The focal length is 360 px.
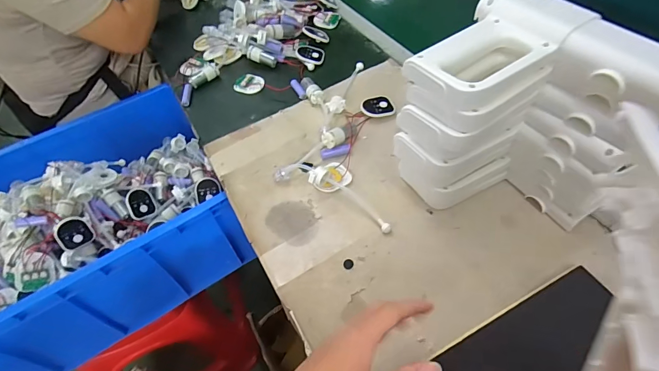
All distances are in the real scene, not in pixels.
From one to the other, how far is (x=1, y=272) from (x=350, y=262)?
583 mm

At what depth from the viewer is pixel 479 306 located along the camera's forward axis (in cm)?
43.6

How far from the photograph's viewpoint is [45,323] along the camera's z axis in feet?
1.96

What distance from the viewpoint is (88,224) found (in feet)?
2.07

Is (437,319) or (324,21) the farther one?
(324,21)

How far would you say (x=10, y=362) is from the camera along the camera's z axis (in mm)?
604

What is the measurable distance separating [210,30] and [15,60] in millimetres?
404

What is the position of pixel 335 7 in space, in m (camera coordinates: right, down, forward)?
(0.014, -0.423, 0.867)

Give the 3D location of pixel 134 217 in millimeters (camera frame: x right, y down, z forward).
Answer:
(-362, 60, 676)

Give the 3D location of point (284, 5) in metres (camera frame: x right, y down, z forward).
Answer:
(-0.100, -0.401, 0.811)

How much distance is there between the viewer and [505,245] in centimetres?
48.2

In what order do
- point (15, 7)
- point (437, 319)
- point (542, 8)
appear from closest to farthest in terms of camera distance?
point (542, 8)
point (437, 319)
point (15, 7)

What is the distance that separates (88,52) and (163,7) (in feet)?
0.76

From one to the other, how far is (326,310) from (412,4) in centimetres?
80.3

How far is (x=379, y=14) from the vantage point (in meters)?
0.95

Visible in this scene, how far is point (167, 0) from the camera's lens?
951mm

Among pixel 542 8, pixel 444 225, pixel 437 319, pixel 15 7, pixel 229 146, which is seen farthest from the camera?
pixel 15 7

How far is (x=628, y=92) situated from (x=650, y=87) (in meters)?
0.02

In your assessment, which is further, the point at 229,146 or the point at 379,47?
the point at 379,47

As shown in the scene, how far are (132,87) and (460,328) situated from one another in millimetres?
900

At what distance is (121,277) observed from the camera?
2.045 feet

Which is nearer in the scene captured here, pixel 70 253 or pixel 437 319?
pixel 437 319

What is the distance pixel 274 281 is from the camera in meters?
0.48
